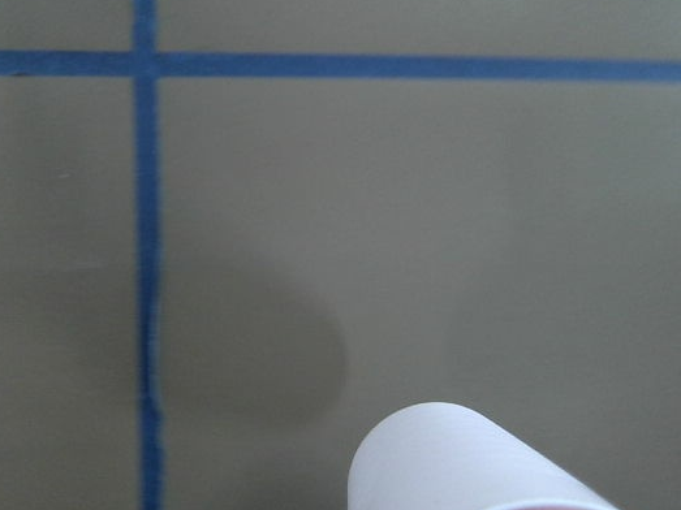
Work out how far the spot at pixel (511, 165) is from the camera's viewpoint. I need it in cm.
It's about 28.1 centimetres away.
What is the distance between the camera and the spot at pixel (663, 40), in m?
Approximately 0.294 metres.
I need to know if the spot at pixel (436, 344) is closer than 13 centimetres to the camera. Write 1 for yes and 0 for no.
0
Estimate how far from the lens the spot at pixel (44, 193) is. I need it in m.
0.241 metres or so.
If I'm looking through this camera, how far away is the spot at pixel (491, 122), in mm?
279 millimetres, roughly.
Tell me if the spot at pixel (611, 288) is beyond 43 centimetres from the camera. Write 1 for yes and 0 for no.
0
